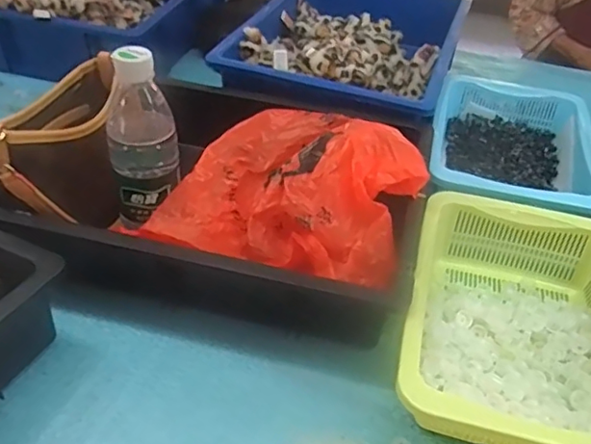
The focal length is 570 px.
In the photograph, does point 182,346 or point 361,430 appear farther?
point 182,346

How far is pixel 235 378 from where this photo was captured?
1.674 feet

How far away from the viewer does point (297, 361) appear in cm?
53.1

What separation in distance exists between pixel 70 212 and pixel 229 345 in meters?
0.210

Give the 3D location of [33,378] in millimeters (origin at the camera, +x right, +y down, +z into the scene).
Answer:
(-225, 135, 498)

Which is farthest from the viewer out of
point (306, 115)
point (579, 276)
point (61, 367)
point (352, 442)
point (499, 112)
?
point (499, 112)

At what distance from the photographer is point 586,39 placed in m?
1.286

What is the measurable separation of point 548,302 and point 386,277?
175 millimetres

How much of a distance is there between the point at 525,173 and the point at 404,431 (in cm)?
43.0

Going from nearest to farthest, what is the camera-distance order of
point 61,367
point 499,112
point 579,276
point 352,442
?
point 352,442, point 61,367, point 579,276, point 499,112

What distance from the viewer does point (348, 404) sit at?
494mm

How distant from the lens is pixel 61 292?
1.830 ft

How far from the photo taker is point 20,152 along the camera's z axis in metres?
0.523

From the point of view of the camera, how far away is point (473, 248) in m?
0.635

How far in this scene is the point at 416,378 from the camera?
441 millimetres

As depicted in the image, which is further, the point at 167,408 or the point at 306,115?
the point at 306,115

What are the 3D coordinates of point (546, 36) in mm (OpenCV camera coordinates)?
(603, -447, 1337)

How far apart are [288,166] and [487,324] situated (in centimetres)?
25.8

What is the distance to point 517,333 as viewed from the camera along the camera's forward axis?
541 millimetres

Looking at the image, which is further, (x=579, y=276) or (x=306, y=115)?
(x=306, y=115)

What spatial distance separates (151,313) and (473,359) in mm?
313

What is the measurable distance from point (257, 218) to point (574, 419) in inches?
13.50

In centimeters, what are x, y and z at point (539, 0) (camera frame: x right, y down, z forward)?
(58.6, -53.2, 133.5)
